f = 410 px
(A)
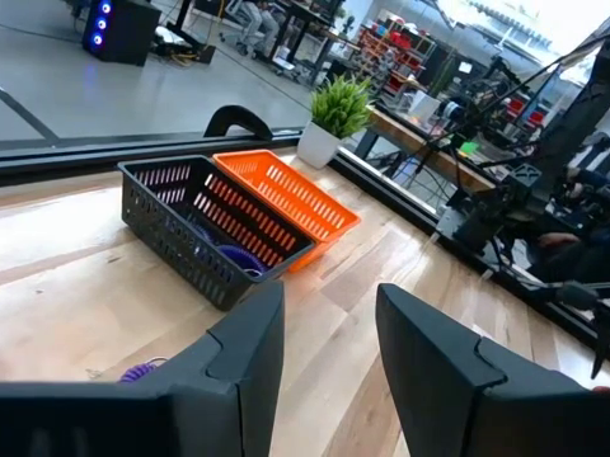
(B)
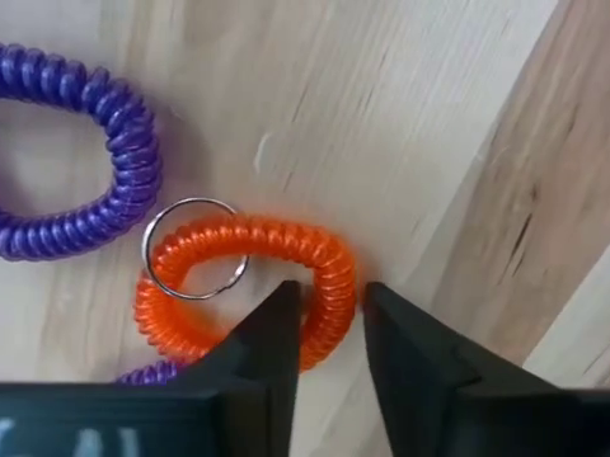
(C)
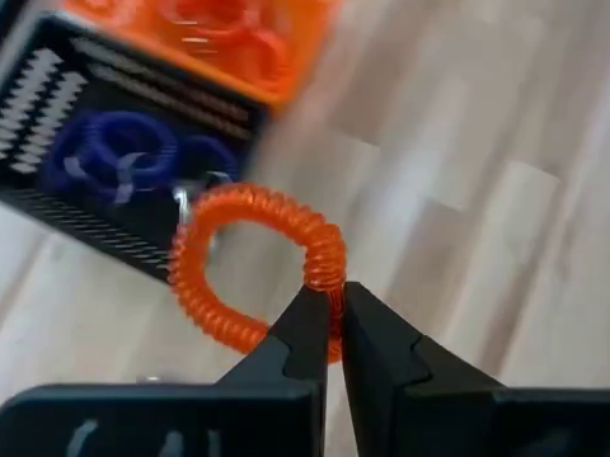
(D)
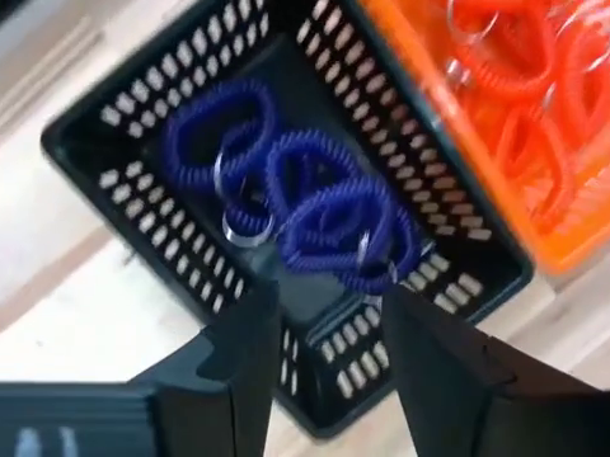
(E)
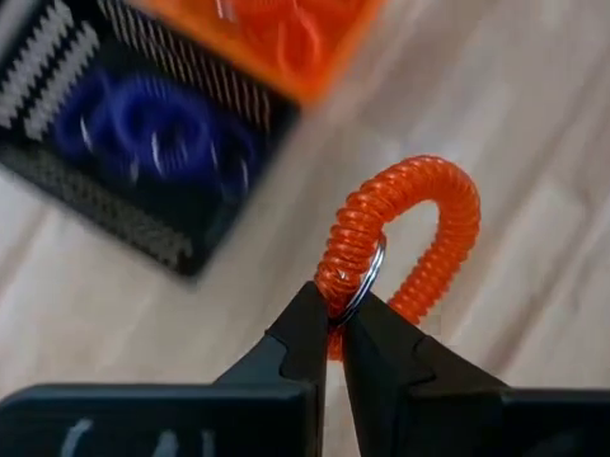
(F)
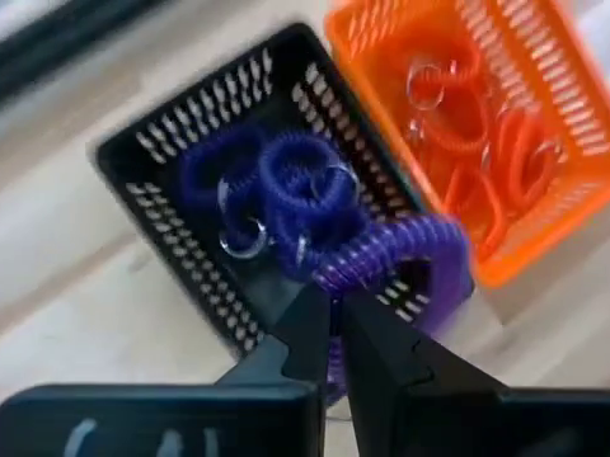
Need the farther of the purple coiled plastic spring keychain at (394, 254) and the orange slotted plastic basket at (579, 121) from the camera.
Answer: The orange slotted plastic basket, by depth.
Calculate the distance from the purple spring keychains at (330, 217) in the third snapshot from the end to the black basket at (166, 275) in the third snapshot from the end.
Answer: Somewhere around 0.070 metres.
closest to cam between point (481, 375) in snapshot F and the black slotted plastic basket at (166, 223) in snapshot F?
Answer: Point (481, 375) in snapshot F is closer to the camera.
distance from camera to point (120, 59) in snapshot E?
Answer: About 0.265 metres from the camera.
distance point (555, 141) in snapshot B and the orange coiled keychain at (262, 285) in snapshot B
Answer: That's roughly 0.070 metres.
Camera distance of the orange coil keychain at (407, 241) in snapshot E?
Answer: It's 0.268 metres away.
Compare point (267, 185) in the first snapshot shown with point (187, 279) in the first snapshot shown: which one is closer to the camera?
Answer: point (187, 279) in the first snapshot shown
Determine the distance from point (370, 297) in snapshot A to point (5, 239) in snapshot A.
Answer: Somewhere around 0.346 metres.
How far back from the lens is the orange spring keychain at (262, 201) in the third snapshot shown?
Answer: Roughly 0.111 metres.
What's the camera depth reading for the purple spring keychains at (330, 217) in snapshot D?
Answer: About 0.174 metres from the camera.
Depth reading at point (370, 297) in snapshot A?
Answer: It's 0.468 metres away.
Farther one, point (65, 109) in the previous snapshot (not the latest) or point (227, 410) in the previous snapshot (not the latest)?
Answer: Looks like point (65, 109) in the previous snapshot (not the latest).
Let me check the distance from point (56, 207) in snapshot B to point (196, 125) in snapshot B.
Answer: It comes to 0.037 metres.
